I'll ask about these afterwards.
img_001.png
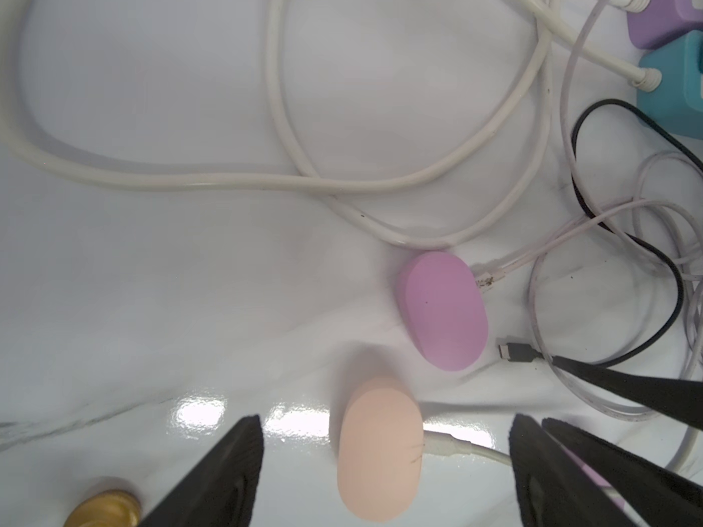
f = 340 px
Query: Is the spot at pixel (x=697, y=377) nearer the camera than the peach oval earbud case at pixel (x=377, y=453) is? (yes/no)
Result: no
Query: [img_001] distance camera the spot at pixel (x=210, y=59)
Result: 172 mm
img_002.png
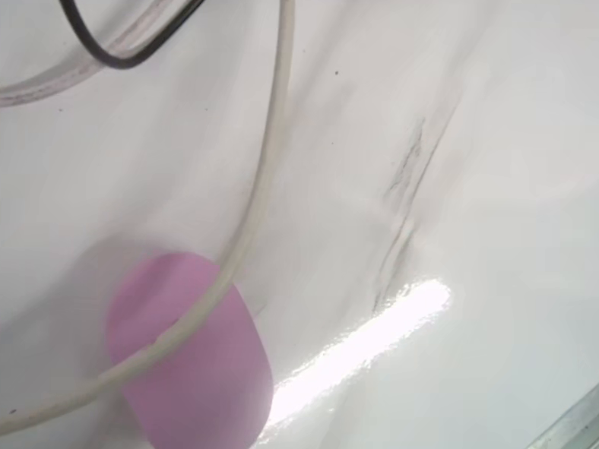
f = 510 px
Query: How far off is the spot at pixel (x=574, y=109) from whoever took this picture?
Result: 225 mm
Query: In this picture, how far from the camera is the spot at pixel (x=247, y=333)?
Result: 150 mm
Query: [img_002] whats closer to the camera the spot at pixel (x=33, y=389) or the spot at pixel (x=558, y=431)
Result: the spot at pixel (x=33, y=389)
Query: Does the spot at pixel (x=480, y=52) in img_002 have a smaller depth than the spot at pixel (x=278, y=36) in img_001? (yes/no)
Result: no
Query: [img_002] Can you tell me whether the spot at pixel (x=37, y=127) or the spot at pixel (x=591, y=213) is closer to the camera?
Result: the spot at pixel (x=37, y=127)
